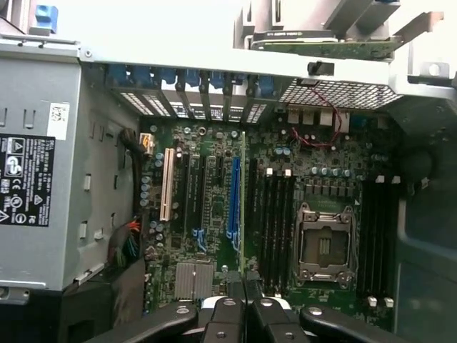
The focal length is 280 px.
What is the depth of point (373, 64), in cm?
20.3
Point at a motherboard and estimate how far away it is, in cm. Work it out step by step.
Position in the image: (281, 200)
Endpoints: (142, 206), (391, 221)
Span in the image = √((391 - 142)² + (221 - 206)²) = 249 px
Actual span ≈ 31.1 cm
Distance from the camera = focal length × actual span / span in the image = 280 × 31.1 / 249 = 35.0 cm
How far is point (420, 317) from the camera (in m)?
0.303
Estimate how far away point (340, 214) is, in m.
0.346
